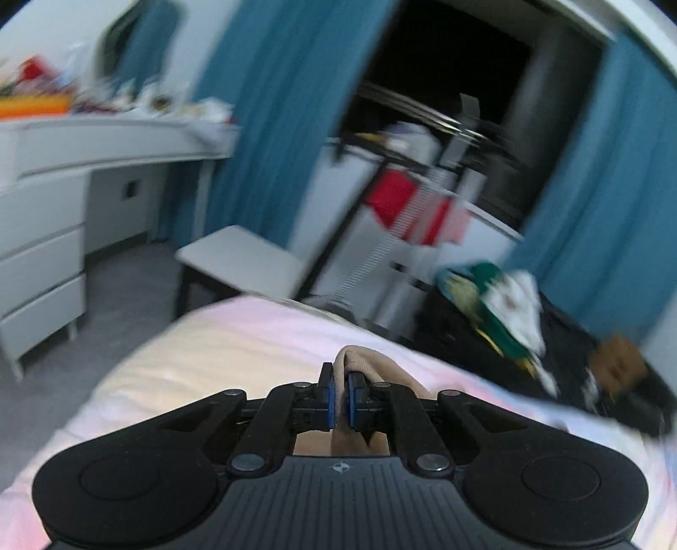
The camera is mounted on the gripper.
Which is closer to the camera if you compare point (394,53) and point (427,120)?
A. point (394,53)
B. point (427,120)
A
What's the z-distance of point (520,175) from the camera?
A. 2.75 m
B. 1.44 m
B
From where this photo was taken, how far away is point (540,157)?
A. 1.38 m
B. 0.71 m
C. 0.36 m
A
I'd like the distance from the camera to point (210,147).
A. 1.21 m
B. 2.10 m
A
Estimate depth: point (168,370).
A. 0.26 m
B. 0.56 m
A
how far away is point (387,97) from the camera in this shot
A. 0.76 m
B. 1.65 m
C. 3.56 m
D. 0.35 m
B
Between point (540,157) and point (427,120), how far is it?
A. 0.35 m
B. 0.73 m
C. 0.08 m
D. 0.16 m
B
